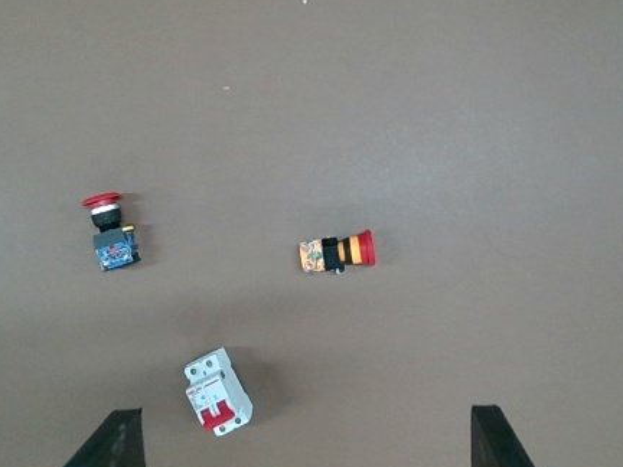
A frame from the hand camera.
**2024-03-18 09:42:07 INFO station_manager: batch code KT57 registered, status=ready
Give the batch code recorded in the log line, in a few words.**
KT57

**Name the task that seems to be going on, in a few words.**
Picking up small electrical parts

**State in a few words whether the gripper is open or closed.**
The gripper is open

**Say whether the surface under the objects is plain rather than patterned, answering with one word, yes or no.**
Yes

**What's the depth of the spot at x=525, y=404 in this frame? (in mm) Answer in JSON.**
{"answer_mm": 599}

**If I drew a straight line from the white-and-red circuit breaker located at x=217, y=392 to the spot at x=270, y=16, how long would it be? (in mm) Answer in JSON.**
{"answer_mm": 398}

